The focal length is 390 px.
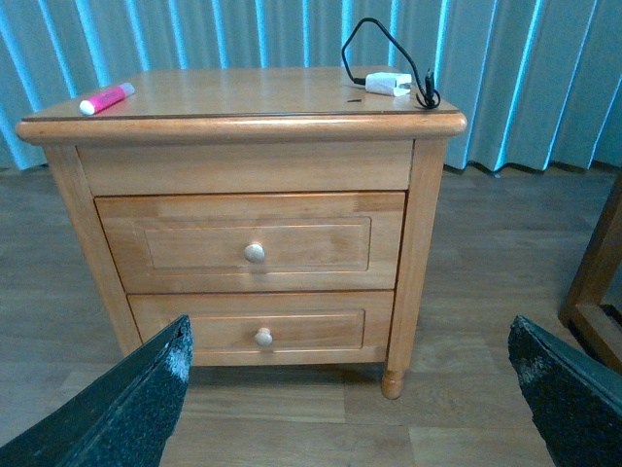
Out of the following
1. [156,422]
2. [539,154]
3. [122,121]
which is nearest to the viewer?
[156,422]

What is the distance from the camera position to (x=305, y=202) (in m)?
0.456

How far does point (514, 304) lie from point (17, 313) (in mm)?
1125

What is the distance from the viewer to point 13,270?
1.003m

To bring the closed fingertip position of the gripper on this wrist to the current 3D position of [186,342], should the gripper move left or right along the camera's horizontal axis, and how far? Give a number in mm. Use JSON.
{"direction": "left", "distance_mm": 39}

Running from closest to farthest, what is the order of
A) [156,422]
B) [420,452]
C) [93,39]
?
[156,422]
[420,452]
[93,39]

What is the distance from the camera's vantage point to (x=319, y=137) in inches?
16.07

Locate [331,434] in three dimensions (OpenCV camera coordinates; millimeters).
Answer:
(32, 314, 617)

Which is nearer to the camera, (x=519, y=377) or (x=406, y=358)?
(x=519, y=377)

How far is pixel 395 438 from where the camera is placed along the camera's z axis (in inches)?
24.04

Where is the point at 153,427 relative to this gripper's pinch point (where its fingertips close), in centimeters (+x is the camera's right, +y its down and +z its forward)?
(-4.1, 1.7, -2.1)

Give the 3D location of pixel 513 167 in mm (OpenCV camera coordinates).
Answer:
(825, -288, 1574)

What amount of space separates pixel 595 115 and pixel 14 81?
2.118 m

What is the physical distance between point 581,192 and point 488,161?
0.338 metres

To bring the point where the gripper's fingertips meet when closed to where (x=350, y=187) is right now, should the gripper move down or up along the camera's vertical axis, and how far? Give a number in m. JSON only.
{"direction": "up", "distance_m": 0.081}

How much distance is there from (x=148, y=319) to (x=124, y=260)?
104mm

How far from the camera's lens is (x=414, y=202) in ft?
1.504

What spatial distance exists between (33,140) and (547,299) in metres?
0.999

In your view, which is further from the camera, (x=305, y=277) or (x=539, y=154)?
(x=539, y=154)

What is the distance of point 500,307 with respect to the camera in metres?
0.864

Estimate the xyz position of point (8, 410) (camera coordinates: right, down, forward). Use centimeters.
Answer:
(-52.1, 29.5, 65.8)

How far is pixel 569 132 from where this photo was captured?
4.837ft

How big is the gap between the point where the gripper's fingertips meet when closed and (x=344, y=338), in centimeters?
49.7

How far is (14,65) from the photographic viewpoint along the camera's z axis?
135.1 centimetres

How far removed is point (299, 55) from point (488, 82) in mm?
687

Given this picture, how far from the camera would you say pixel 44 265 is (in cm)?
102.2
